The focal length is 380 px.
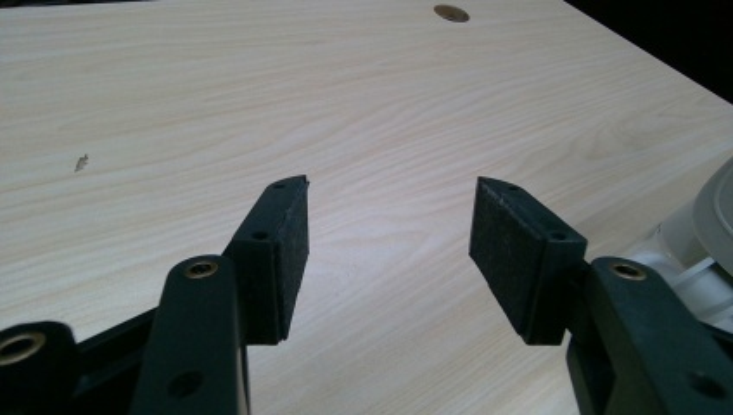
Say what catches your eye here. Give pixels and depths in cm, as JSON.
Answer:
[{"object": "tub", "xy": [701, 234], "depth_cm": 16.3}]

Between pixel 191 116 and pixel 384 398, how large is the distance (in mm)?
244

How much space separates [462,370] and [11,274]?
0.25 m

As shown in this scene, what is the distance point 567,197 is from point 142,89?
0.36 metres

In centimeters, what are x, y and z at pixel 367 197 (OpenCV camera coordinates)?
(0.1, -0.7, 27.2)

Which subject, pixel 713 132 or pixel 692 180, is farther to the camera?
pixel 713 132

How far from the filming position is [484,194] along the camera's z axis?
0.11m

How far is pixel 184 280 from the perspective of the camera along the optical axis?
7.0 cm

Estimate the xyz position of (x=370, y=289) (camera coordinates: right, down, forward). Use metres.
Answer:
(0.003, 0.049, 0.227)

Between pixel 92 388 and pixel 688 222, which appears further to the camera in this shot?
pixel 688 222

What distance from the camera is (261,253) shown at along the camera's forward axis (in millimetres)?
77

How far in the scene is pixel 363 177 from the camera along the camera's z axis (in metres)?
0.28

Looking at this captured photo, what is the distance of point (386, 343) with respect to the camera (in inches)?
8.21

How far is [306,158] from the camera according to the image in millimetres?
285

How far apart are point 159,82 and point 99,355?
30.4 centimetres

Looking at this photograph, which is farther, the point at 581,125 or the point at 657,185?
the point at 581,125

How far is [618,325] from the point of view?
2.40 inches

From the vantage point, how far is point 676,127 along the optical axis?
41.7cm
